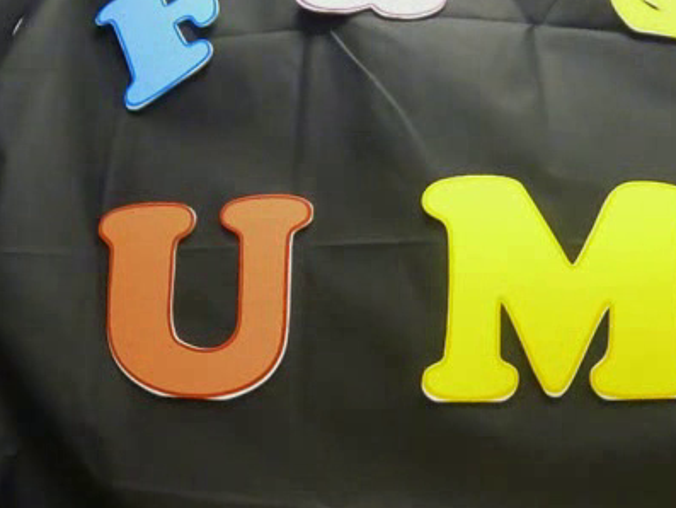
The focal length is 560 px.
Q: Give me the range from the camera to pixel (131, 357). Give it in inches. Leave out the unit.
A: 27.7
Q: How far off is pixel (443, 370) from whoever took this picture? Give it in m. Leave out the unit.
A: 0.616
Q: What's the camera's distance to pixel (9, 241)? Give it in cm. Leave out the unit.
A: 75.2
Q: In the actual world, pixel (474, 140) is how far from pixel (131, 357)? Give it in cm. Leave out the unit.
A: 55.8
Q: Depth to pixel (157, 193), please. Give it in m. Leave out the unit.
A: 0.748
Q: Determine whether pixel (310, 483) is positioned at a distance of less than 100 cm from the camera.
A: yes
